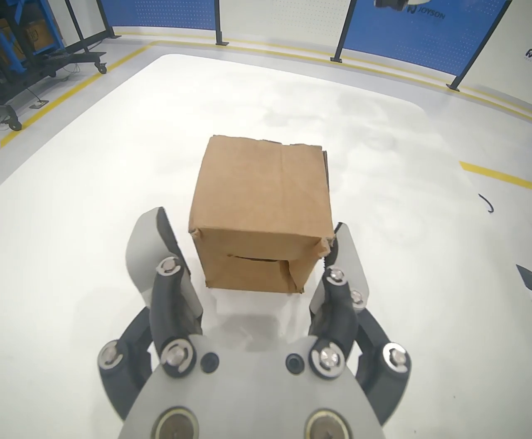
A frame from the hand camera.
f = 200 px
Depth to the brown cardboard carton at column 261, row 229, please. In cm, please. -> 9.7 cm
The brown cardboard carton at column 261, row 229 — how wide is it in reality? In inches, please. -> 2.9 in
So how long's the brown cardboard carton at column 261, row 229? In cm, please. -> 11.0 cm
